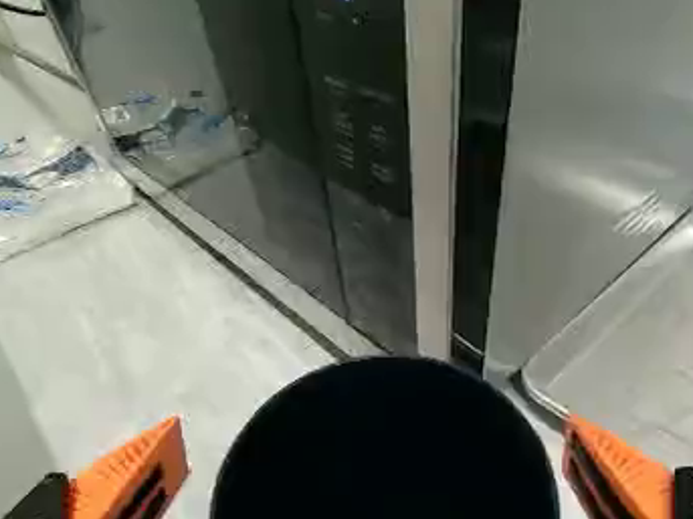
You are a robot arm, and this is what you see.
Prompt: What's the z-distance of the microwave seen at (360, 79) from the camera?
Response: 199 millimeters from the camera.

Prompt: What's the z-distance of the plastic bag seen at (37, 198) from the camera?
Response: 581 millimeters from the camera.

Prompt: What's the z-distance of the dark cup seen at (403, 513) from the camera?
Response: 206 millimeters from the camera.

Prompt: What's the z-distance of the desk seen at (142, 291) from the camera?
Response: 488 millimeters from the camera.

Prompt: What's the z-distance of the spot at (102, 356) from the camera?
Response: 426 millimeters from the camera.

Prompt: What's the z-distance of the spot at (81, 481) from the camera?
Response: 136 millimeters from the camera.

